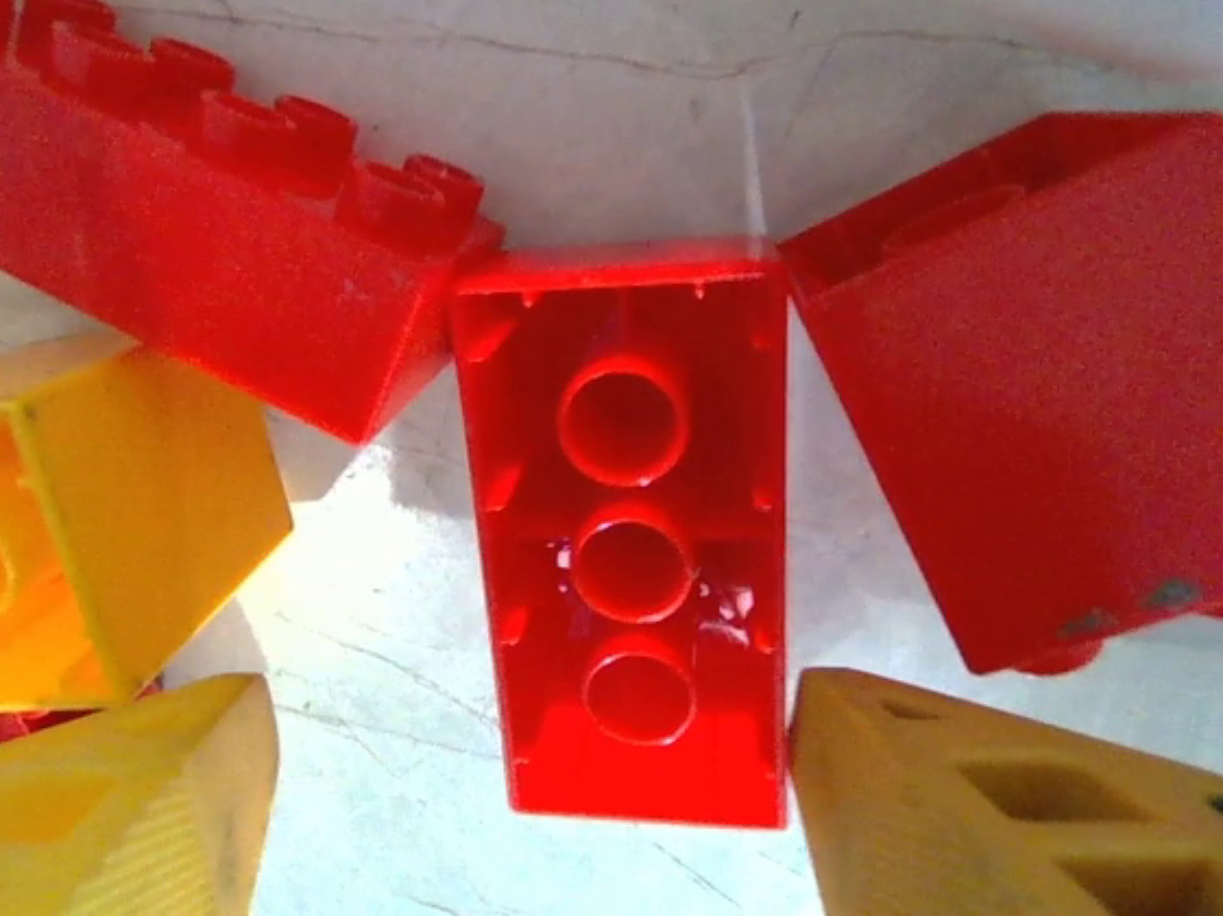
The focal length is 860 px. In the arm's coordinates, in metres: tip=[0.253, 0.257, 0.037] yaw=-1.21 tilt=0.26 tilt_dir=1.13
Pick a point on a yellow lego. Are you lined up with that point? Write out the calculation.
Yellow lego: pixel (51, 507)
Spot straight below the gripper: (535, 701)
Gap right in the picture ≈ -0.040 m
Gap up in the picture ≈ 0.029 m
Picture right, in the arm's axes = (cos(yaw), sin(yaw)) = (cos(-1.21), sin(-1.21)) = (0.353, -0.936)
Picture up, in the arm's axes = (-sin(yaw), cos(yaw)) = (0.936, 0.353)
Move = gap right × picture right + gap up × picture up = -0.040 × (0.353, -0.936) + 0.029 × (0.936, 0.353) = (0.013, 0.048) m
Target = tip + move = (0.253, 0.257) + (0.013, 0.048) = (0.266, 0.305) m
Distance to move = √(0.013² + 0.048²) = 0.050 m
Lined up (within 0.02 m)? 0.050 ≥ 0.02, so no
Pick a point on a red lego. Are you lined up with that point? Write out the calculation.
Red lego: pixel (622, 369)
Spot straight below the gripper: (535, 701)
Gap right in the picture ≈ 0.009 m
Gap up in the picture ≈ 0.039 m
Picture right, in the arm's axes = (cos(yaw), sin(yaw)) = (cos(-1.21), sin(-1.21)) = (0.353, -0.936)
Picture up, in the arm's axes = (-sin(yaw), cos(yaw)) = (0.936, 0.353)
Move = gap right × picture right + gap up × picture up = 0.009 × (0.353, -0.936) + 0.039 × (0.936, 0.353) = (0.040, 0.005) m
Target = tip + move = (0.253, 0.257) + (0.040, 0.005) = (0.293, 0.262) m
Distance to move = √(0.040² + 0.005²) = 0.040 m
Lined up (within 0.02 m)? 0.040 ≥ 0.02, so no
